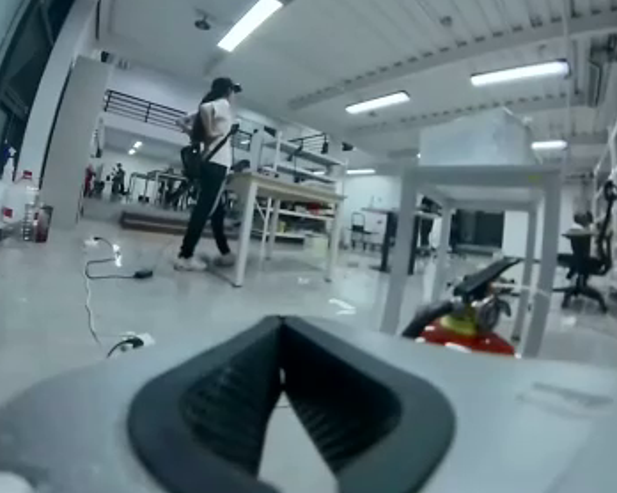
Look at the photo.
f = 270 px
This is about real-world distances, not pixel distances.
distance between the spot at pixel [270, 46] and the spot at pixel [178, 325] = 3.45 metres.
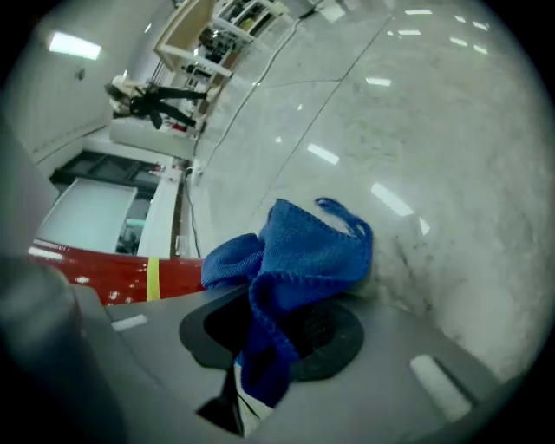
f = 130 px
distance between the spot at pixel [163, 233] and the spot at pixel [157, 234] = 0.07 metres.
